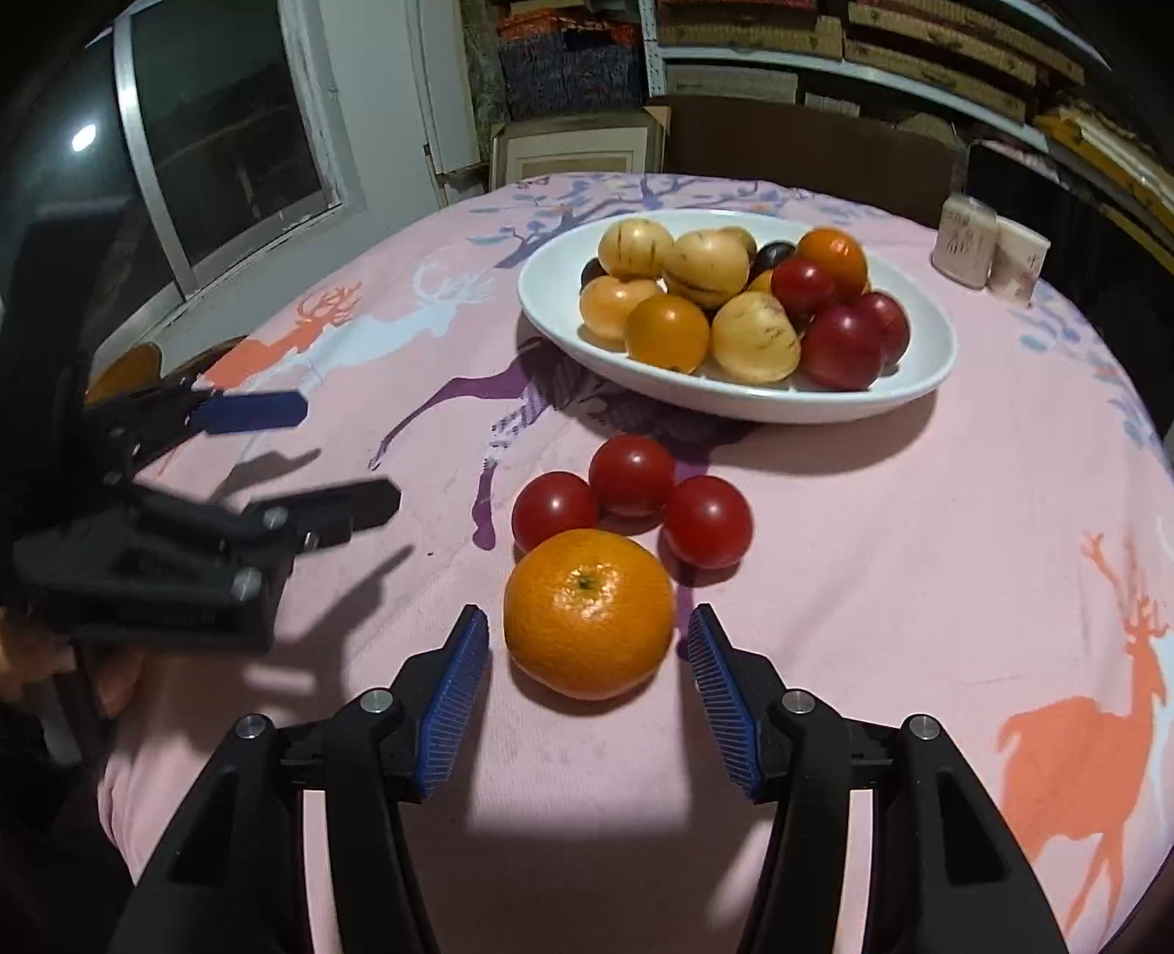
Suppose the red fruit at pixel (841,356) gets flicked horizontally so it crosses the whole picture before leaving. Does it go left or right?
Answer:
left
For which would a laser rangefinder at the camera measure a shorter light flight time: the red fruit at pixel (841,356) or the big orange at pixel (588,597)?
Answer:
the big orange
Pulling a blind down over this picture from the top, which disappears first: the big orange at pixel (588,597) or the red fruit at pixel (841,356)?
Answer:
the red fruit
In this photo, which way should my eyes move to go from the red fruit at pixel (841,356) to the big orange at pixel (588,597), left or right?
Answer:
left
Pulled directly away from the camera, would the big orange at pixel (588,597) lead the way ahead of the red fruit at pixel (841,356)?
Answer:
no
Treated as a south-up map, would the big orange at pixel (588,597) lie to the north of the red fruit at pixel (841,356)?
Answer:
yes
